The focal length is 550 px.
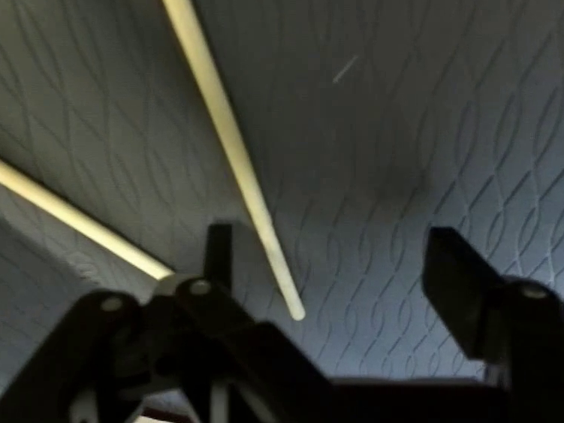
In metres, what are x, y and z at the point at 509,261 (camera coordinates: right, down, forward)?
(0.078, 0.017, 0.200)

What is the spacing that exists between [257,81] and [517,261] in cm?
12.0

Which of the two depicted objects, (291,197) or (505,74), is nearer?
(505,74)

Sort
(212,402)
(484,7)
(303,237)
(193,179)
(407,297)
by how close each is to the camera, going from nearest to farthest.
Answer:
(212,402), (484,7), (193,179), (303,237), (407,297)

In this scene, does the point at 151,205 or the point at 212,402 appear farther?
the point at 151,205

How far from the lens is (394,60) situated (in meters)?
0.134

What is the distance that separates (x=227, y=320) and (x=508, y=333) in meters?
0.052

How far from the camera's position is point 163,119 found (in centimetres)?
13.9

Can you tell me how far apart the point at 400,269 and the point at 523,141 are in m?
0.062

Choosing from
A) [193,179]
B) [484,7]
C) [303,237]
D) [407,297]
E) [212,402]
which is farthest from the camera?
[407,297]

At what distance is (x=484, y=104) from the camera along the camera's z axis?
0.481 feet

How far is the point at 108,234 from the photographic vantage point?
167mm

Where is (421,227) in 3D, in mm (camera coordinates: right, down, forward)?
(44, 5, 182)

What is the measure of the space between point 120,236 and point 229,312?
2.84 inches

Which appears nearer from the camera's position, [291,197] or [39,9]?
[39,9]

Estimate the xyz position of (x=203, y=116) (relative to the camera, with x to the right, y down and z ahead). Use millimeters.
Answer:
(-20, -24, 139)

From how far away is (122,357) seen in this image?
105 millimetres

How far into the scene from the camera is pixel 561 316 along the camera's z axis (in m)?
0.119

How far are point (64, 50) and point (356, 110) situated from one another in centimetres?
7.3

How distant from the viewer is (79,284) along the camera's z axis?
187mm

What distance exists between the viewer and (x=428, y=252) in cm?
17.0

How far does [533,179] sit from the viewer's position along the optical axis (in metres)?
0.170

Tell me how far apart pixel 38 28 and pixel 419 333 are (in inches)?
7.35
